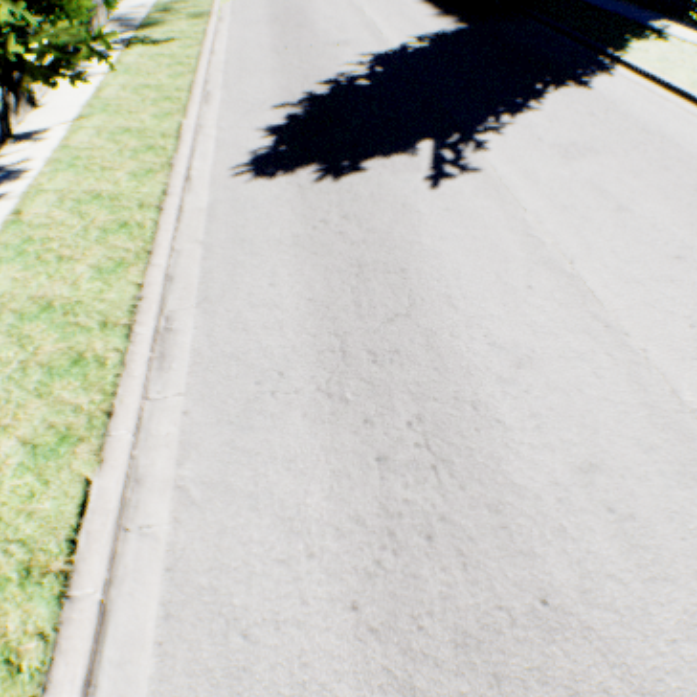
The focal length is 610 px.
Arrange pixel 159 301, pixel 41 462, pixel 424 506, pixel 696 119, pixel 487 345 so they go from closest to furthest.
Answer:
pixel 424 506, pixel 41 462, pixel 487 345, pixel 159 301, pixel 696 119

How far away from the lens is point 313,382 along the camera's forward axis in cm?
532

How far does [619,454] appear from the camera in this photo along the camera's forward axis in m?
4.43

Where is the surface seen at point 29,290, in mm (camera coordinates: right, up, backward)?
(-3301, 605, -6591)

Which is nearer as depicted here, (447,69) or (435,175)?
(435,175)

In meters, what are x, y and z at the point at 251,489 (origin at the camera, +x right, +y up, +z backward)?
(-0.68, -1.01, -4.44)

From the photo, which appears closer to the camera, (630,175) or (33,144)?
(630,175)

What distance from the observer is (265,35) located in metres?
16.5

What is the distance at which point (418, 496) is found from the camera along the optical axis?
168 inches

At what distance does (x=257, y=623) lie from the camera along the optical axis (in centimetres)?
363

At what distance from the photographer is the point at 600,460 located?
14.4 feet

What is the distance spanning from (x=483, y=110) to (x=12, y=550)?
991cm

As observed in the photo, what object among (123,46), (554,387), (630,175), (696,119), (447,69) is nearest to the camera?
(554,387)

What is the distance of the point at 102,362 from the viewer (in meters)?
5.53

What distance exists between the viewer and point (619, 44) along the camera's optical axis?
45.1 ft

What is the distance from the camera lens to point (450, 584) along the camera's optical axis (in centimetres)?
372

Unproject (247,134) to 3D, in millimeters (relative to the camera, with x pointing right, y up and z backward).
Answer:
(-1651, 3566, -10416)

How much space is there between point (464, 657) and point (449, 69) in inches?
490

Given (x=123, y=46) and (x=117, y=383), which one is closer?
(x=117, y=383)

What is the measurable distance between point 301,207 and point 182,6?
15524 millimetres

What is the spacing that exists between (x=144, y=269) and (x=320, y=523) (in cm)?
392

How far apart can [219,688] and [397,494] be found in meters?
1.63

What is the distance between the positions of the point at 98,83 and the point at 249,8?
8.87 metres
